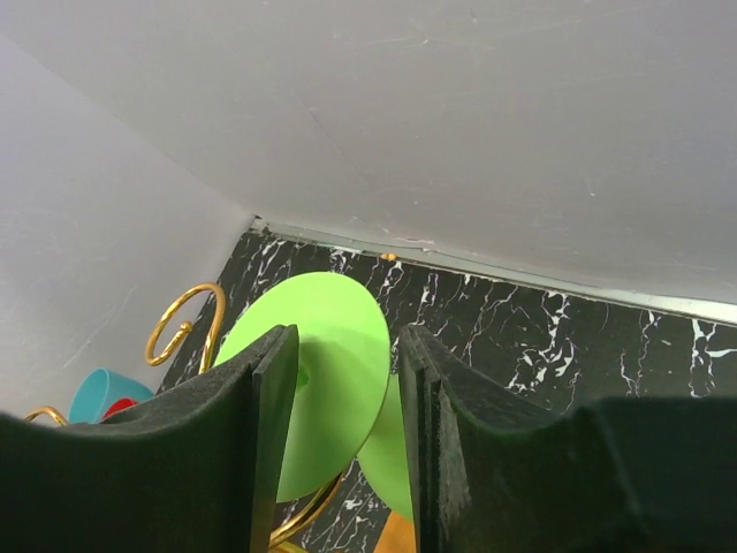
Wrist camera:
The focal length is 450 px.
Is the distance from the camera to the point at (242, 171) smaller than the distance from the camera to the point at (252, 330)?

no

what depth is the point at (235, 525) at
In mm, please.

85 mm

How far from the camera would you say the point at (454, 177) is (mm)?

425 mm

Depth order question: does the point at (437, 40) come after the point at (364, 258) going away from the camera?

no

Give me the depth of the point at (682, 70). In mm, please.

238 mm

